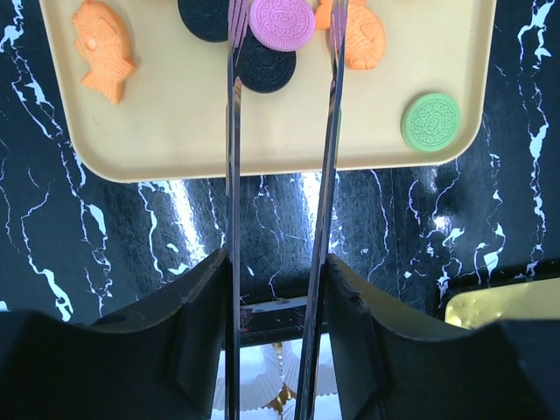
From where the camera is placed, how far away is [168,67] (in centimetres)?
24.5

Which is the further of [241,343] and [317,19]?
[241,343]

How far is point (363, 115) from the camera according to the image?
10.44 inches

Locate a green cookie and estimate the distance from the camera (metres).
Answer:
[430,122], 0.262 metres

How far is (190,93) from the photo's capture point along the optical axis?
25.1 centimetres

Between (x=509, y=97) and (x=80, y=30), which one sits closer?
(x=80, y=30)

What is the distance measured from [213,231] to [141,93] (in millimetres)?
120

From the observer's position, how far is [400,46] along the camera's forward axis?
0.826 feet

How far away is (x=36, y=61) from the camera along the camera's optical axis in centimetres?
24.0

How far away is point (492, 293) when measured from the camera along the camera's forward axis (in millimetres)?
324

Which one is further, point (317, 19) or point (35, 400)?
point (317, 19)

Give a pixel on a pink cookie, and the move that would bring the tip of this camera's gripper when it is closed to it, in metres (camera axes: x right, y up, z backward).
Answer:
(282, 23), offset (0.002, 0.144, -0.073)

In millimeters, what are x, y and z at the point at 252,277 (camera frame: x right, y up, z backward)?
(-26, -57, -303)

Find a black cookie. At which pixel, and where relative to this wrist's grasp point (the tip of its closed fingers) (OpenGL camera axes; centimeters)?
(267,68), offset (-0.8, 12.2, -9.2)

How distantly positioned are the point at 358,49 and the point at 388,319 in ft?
0.698

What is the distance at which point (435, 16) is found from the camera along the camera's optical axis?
0.809ft

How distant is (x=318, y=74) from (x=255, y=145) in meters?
0.070

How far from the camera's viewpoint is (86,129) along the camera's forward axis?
0.251 m

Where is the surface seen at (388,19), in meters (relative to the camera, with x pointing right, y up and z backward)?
(0.078, 0.141, -0.245)

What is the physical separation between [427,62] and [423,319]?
0.240 metres
